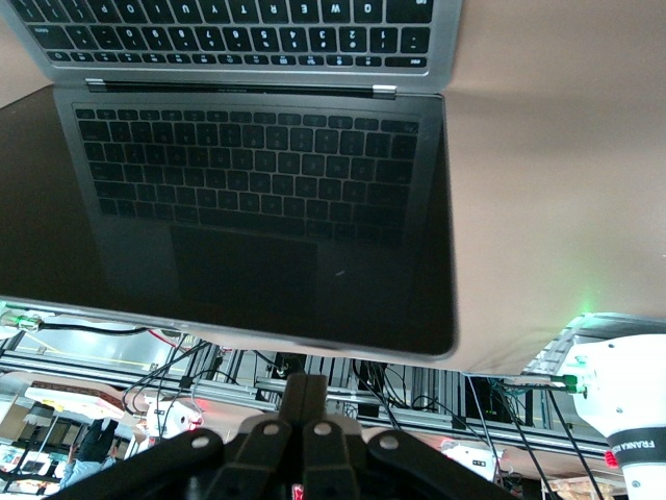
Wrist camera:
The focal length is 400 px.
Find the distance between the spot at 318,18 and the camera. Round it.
24 centimeters
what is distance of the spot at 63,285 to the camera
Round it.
18 centimeters
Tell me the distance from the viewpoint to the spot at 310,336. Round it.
16 centimeters
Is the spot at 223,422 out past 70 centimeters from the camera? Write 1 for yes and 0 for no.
1
